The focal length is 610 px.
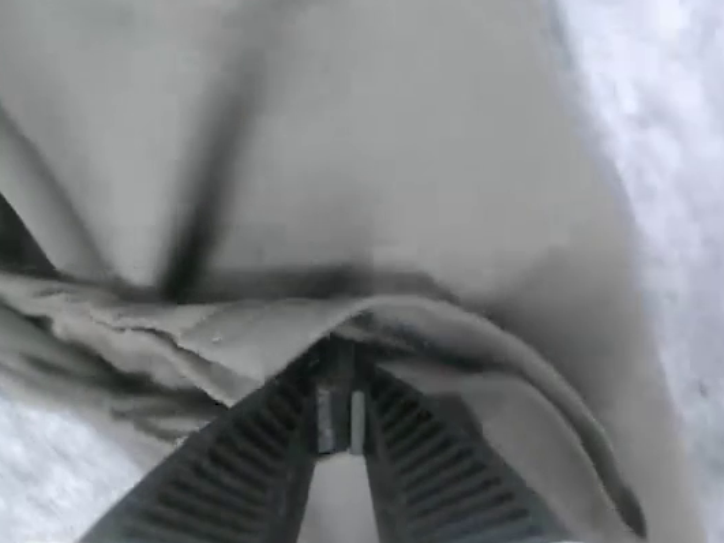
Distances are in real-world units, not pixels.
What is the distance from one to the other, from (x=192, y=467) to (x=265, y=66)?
7.1 centimetres

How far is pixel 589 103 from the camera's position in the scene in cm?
12.0

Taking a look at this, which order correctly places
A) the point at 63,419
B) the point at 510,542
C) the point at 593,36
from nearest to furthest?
the point at 510,542
the point at 593,36
the point at 63,419

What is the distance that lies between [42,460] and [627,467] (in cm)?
15.1

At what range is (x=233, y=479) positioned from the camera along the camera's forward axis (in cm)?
9.3

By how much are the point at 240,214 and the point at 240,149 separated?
0.014m

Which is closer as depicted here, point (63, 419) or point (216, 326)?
point (216, 326)

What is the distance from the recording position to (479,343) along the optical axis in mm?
129

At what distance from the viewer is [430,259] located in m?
0.127

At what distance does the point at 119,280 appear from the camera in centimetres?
13.6

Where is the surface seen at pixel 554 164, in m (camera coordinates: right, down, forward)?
(0.037, -0.021, 0.117)

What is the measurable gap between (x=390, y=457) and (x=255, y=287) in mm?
53

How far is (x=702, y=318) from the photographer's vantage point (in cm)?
13.9

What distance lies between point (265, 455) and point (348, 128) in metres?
0.061

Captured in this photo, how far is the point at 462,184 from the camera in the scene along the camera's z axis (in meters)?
0.120

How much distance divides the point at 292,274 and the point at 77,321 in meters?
0.049

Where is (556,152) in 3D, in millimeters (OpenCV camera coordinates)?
(37, -23, 116)

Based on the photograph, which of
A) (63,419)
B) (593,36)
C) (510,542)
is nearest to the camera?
(510,542)

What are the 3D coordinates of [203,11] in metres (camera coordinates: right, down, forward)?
(-0.028, -0.046, 0.111)

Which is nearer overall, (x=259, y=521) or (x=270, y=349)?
(x=259, y=521)

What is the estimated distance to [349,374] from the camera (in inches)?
4.88

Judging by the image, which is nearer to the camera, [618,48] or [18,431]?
[618,48]

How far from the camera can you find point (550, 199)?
0.119 meters
